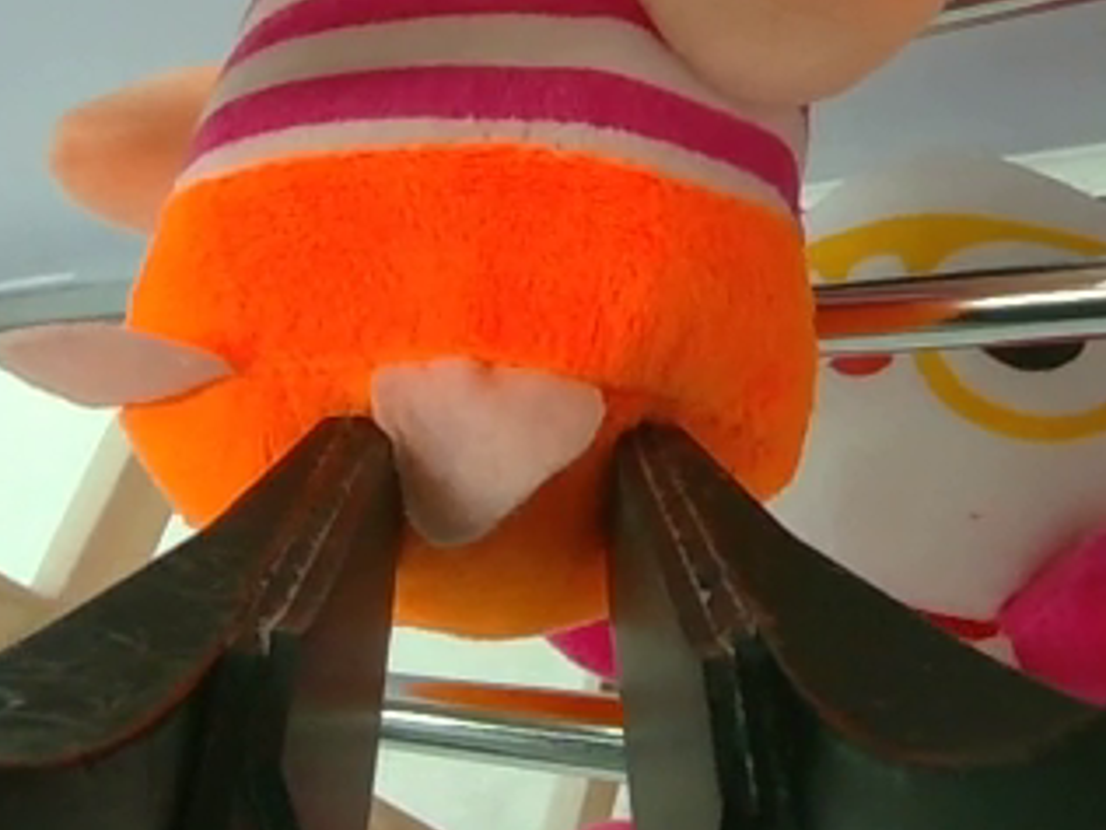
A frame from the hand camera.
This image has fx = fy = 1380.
### Do you know how wide the small peach nub near <488, 422> is, in inches?
0.7 inches

### Report the point-to-point distance between the orange-bottomed doll near <512, 19> and the small peach nub near <488, 422>. I need it in inches.
1.7 inches

